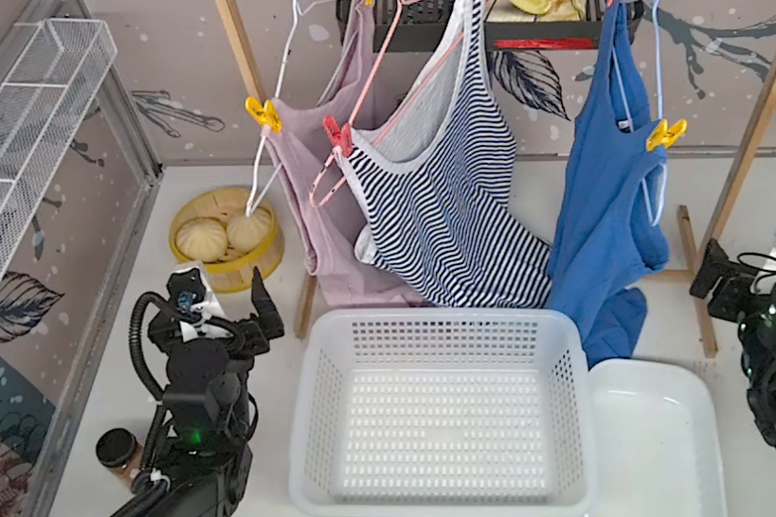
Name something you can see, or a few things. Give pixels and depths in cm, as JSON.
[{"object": "yellow clothespin", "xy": [270, 117], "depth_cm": 64.9}, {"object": "white wire hanger", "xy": [253, 198], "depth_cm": 64.3}, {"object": "pink tank top", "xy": [320, 178], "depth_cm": 67.4}, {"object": "white wire mesh shelf", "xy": [44, 82], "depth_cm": 90.1}, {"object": "white perforated basket", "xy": [487, 405], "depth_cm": 93.7}, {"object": "striped tank top", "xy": [432, 157], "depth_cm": 85.6}]
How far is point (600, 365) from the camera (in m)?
0.910
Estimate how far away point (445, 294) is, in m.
0.921
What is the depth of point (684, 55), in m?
1.163
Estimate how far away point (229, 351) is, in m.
0.750
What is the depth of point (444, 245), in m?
0.923
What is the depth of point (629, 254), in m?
0.778
